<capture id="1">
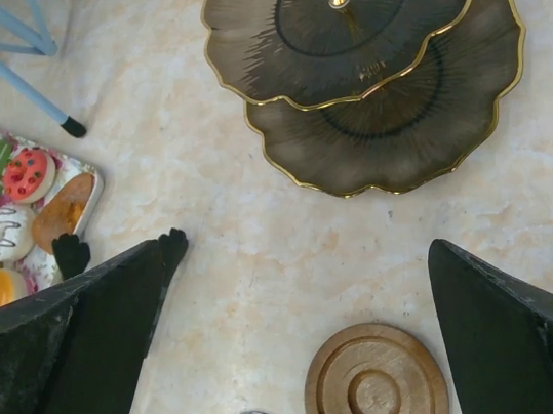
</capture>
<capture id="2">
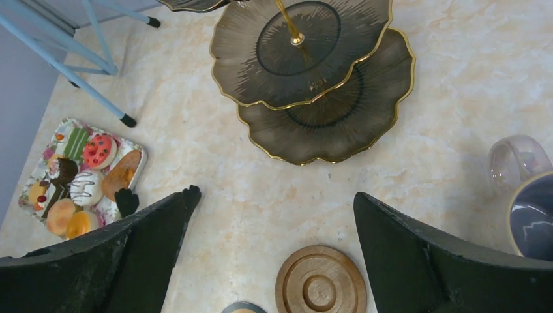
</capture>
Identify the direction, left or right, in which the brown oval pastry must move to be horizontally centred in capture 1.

Right.

